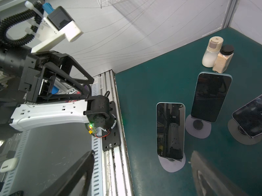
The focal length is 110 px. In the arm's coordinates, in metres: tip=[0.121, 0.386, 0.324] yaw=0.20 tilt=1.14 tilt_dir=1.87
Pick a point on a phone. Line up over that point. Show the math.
Phone: pixel (169, 130)
Going straight down, the gripper lands at: (162, 177)
Offset right in the picture ≈ 0.035 m
Offset up in the picture ≈ 0.089 m
Picture right, in the arm's axes = (cos(yaw), sin(yaw)) = (cos(0.20), sin(0.20)) = (0.980, 0.199)
Picture up, in the arm's axes = (-sin(yaw), cos(yaw)) = (-0.199, 0.980)
Move = offset right × picture right + offset up × picture up = 0.035 × (0.980, 0.199) + 0.089 × (-0.199, 0.980) = (0.017, 0.094) m
New position = tip + move = (0.121, 0.386) + (0.017, 0.094) = (0.138, 0.480) m
Length of the move = √(0.017² + 0.094²) = 0.096 m
Lined up to begin with (within 0.02 m)? 0.096 ≥ 0.02, so no
